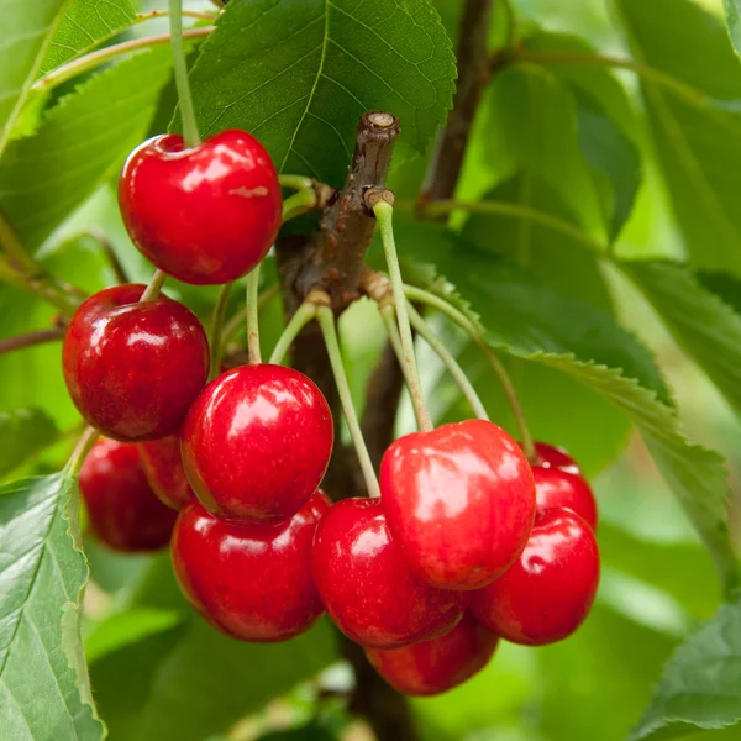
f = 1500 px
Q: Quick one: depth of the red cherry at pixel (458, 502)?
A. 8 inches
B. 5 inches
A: A
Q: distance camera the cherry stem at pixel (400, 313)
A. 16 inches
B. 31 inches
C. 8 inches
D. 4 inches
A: C
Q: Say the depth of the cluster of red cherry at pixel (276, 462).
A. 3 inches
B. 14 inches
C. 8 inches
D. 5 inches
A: C
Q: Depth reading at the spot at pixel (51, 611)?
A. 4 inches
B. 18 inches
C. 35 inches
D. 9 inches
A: D
